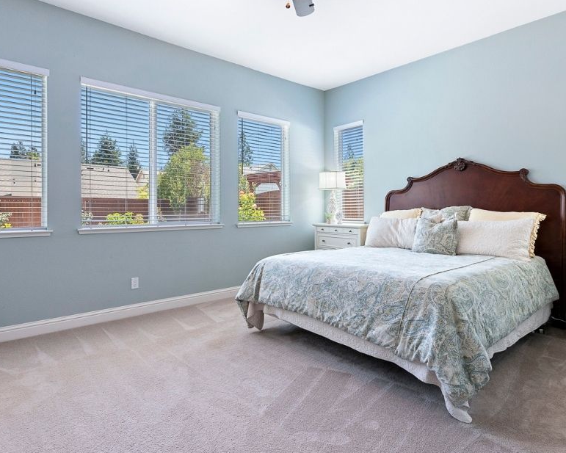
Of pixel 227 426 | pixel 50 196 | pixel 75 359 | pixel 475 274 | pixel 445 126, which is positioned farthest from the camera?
pixel 445 126

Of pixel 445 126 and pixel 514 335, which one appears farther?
pixel 445 126

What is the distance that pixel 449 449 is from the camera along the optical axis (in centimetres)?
164

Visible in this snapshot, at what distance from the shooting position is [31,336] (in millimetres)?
3259

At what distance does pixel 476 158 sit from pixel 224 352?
304cm

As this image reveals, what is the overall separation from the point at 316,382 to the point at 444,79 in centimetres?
340

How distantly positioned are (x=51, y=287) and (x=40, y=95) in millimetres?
1606

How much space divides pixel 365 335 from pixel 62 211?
274 centimetres

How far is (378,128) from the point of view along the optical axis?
4642 millimetres

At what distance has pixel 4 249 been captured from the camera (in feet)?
10.3

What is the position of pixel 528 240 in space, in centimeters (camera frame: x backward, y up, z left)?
(-291, -11, -199)

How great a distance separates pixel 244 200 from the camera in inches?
182

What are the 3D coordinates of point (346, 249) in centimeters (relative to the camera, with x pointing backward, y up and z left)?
(-353, -22, -60)

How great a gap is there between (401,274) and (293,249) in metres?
2.92

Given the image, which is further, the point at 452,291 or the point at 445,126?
the point at 445,126

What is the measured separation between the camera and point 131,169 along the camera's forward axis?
378 cm

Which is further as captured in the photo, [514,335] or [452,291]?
[514,335]

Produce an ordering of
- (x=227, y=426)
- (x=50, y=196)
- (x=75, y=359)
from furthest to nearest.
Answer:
(x=50, y=196) → (x=75, y=359) → (x=227, y=426)

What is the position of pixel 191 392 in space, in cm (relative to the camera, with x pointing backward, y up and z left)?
(-225, -94, 51)

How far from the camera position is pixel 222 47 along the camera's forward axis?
3985 mm

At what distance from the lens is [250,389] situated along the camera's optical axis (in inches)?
88.7

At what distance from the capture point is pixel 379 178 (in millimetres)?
4663

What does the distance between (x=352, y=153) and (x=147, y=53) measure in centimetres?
272
